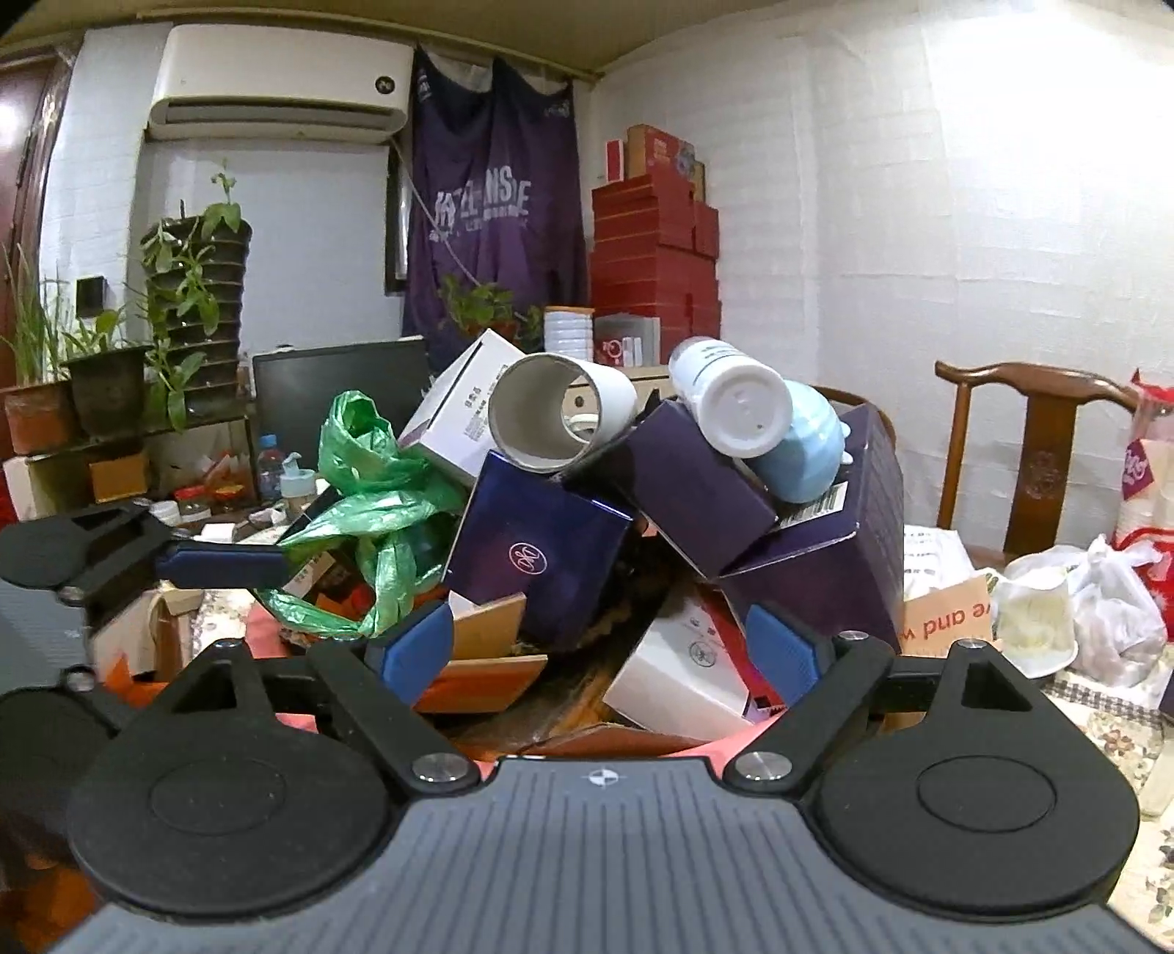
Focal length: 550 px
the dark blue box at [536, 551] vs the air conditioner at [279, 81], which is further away the air conditioner
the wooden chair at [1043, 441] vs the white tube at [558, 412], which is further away the wooden chair
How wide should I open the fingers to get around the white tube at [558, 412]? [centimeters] 4.8 centimeters
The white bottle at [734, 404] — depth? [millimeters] 185 millimeters
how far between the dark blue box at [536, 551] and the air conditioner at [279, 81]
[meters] 1.706 meters
